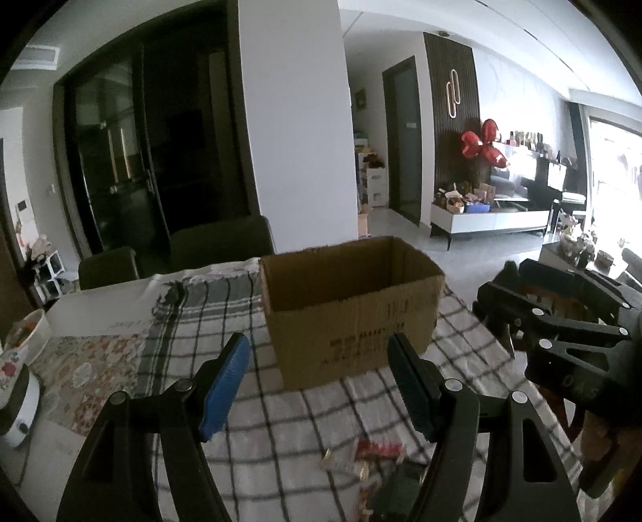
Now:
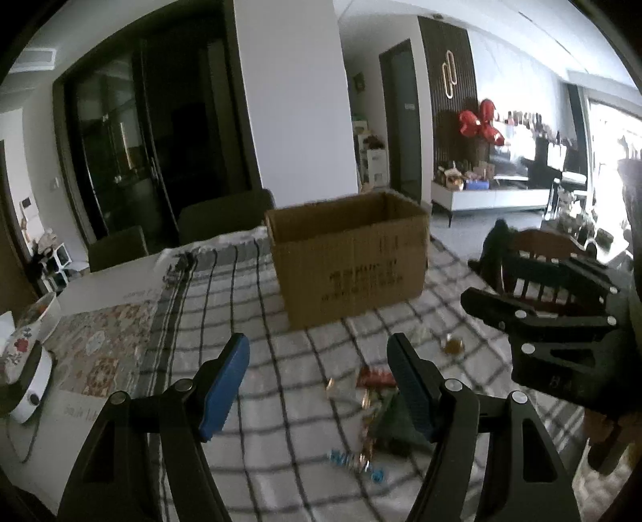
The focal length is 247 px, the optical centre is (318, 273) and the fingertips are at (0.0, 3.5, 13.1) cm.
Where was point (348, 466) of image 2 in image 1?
out of view
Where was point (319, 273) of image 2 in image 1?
[318, 340]
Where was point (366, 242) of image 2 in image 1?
[372, 308]
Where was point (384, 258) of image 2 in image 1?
[391, 323]
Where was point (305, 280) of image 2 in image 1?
[302, 347]
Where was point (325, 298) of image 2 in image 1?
[324, 362]
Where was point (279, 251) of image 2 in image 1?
[274, 320]
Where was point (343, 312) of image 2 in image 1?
[342, 373]
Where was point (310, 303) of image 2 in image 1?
[308, 367]
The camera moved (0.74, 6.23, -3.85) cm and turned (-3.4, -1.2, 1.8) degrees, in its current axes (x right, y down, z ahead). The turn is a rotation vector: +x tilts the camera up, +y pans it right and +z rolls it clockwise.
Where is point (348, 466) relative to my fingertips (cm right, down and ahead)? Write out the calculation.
In image 1: out of view, so can't triangulate
Depth by eye ≈ 19.2 cm
Right of the camera ≈ 3.0 cm
Down from the camera ≈ 19.5 cm
Offset = (right, down, depth) - fingertips = (3.0, 19.5, 19.2) - (0.0, 3.5, 13.1) = (3.0, 16.0, 6.1) cm
Would closing now pinch that exact spot? no
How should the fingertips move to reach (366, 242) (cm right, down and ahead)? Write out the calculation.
In image 1: (372, 308)
Lens distortion: small
With the camera's turn undone = (372, 308) rotated by (3.4, 1.2, -1.8) degrees = (378, 292)
Shift in y = 292 - 242 = 50 px
Pixels from centre = 292 - 273 = 19 px
Depth = (focal length × move down - pixels from centre × move ahead) / shift = (247 × 6.23 - 19 × (-3.85)) / 50 = (1538.81 - (-73.15)) / 50 = 1611.96 / 50 = 32.2 cm
Right of the camera ≈ 6.4 cm
Down from the camera ≈ -4.1 cm
Offset = (right, down, depth) - fingertips = (6.4, -4.1, 32.2) - (0.0, 3.5, 13.1) = (6.4, -7.6, 19.1) cm
Would closing now pinch that exact spot? no
